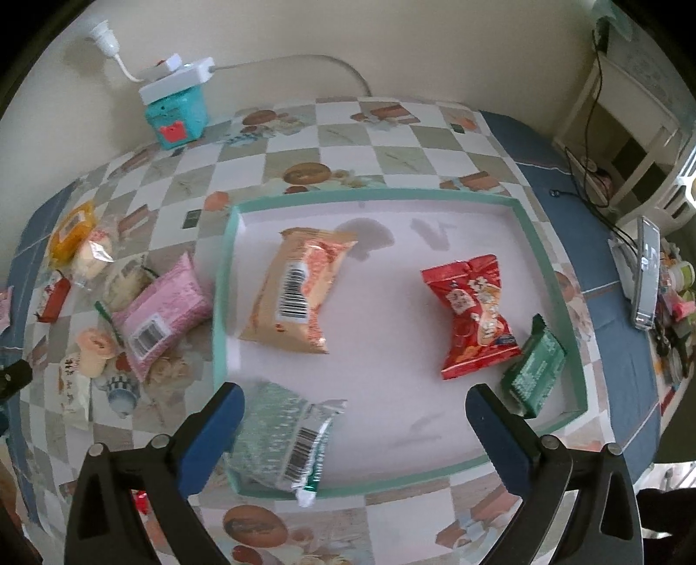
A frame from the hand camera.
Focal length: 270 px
Figure out the depth difference between the peach packet at x=299, y=287 and the closer silvery-green packet at x=283, y=438
Use cm. No need to be exact. Leave out the unit. 3
Tell me the distance from the viewpoint to the surface at x=183, y=131. Use cm. No need to be exact. Leave out the unit. 28
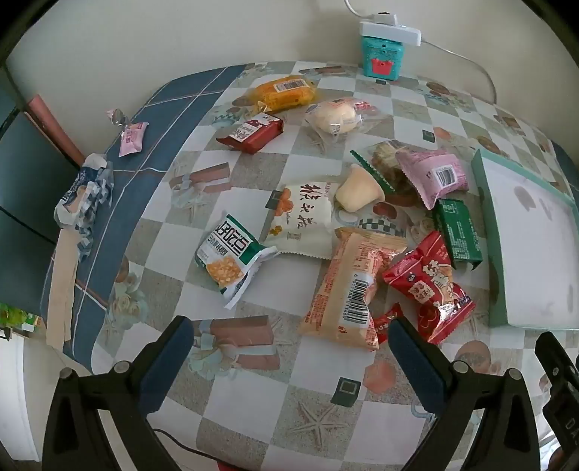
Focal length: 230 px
Figure out the depth difference between the red bar at x=256, y=136 and the closer dark green packet at x=457, y=229
Use cm. No need to be exact. Leave out the unit. 9
Tell me the distance from the viewpoint to the pink packet at x=433, y=174. Use cm. No need to be exact. Leave out the unit. 19
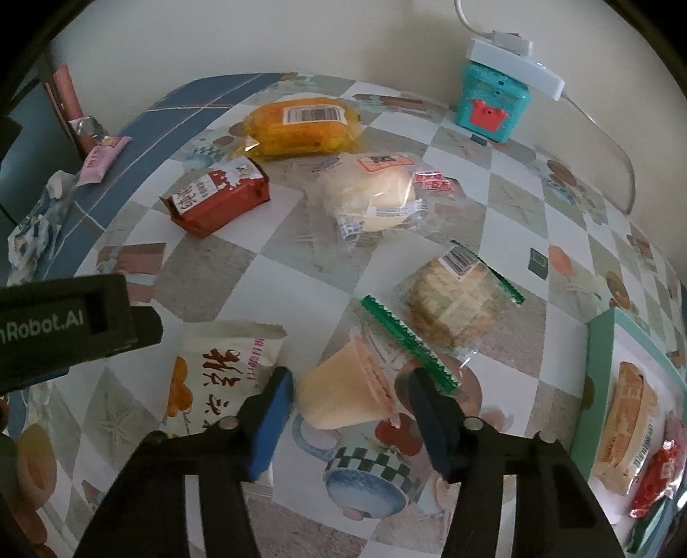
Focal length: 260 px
Tell me the distance from the viewpoint to the peach jelly cup at x=348, y=392. Use cm. No need to be exact. Leave out the unit. 10
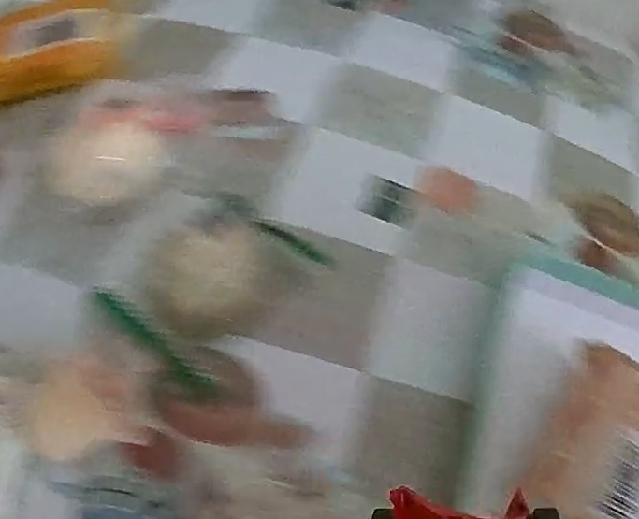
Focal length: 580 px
Tell me the distance from the viewpoint to the surface at x=243, y=389. Use cm. No need to be exact. Leave out the unit. 24
